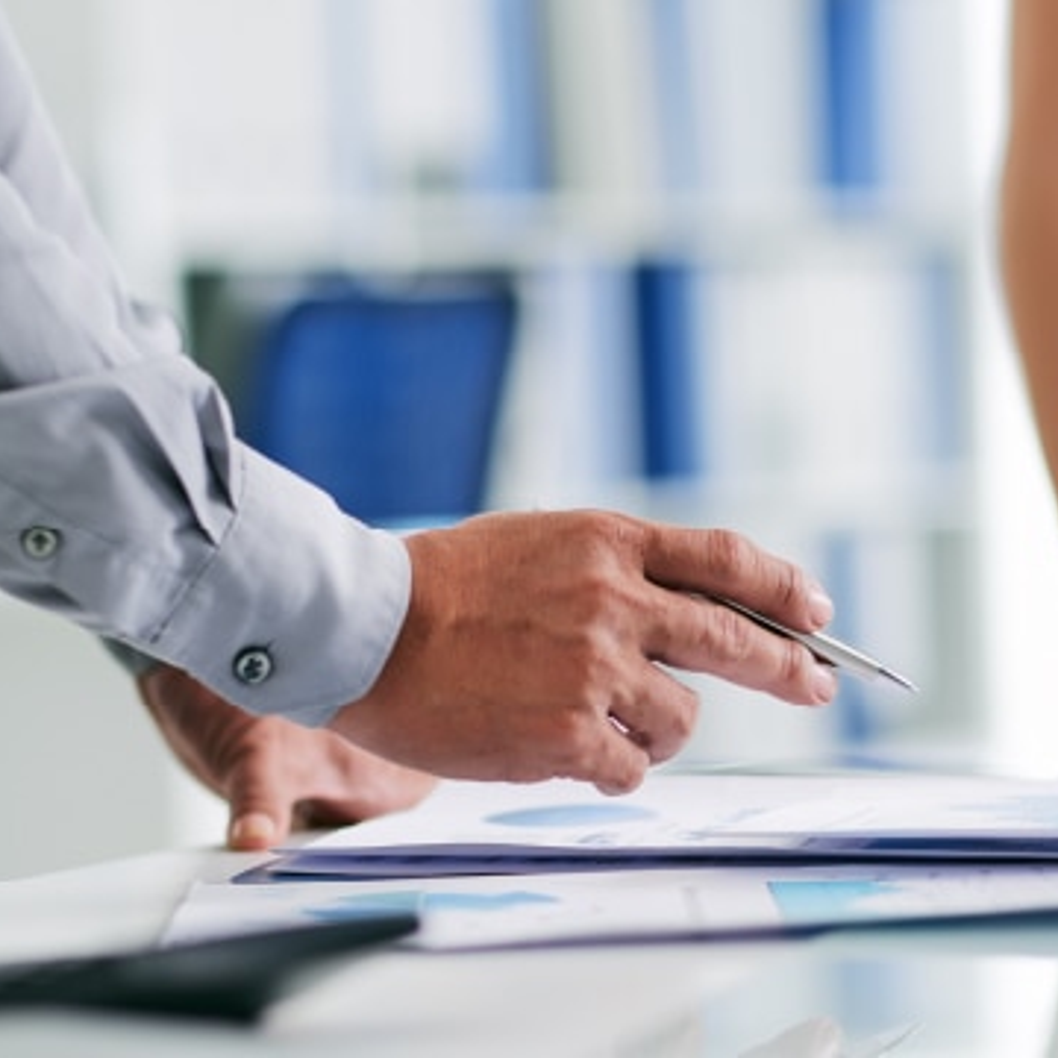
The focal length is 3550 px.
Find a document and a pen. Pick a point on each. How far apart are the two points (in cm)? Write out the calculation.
Document: pixel (871, 821), depth ≈ 107.5 cm
Pen: pixel (824, 648), depth ≈ 107.9 cm
Difference in the image plane ≈ 5.4 cm
Depth difference = 107.9 - 107.5 = 0.4 cm
Distance = sqrt(difference in the image plane^2 + depth difference^2) = sqrt(5.4^2 + 0.4^2) = 5.4 cm
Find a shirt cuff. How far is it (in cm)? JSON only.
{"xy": [289, 601], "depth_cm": 108.1}
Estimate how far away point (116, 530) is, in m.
1.069
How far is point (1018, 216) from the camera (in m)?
1.508
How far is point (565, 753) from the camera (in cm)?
106.2
